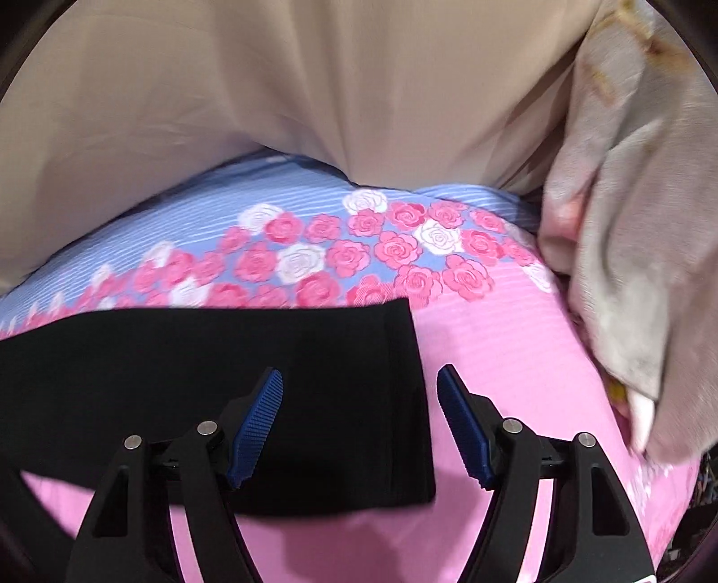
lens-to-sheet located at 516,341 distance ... 6.6 inches
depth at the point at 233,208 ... 9.4 inches
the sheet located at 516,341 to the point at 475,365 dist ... 1.5 inches
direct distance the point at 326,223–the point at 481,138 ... 6.2 inches
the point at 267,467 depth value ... 5.0 inches
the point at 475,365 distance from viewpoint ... 6.3 inches
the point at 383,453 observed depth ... 5.3 inches
